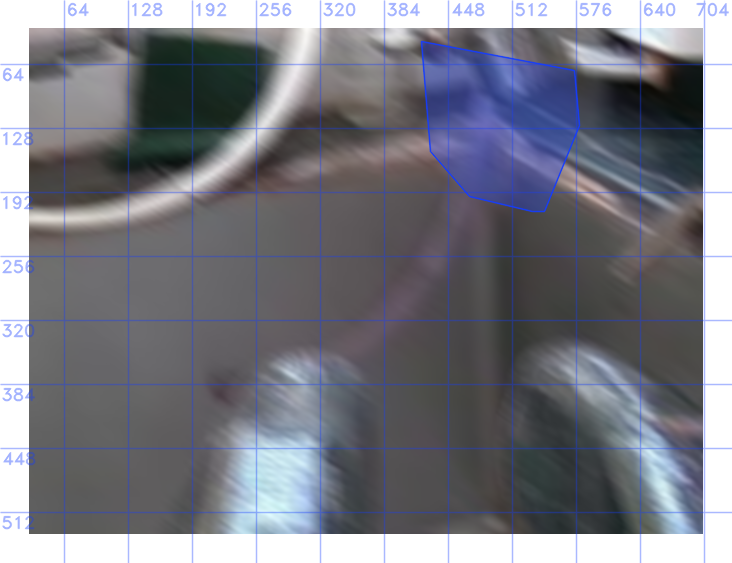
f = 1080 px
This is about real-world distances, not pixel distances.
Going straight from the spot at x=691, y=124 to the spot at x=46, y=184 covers 0.285 m.
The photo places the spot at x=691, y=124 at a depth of 0.458 m.
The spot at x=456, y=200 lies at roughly 0.502 m from the camera.
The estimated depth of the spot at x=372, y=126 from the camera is 0.510 m.
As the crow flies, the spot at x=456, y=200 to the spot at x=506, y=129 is 0.042 m.
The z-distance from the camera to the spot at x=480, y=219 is 0.504 m.
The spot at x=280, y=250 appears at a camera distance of 0.494 m.
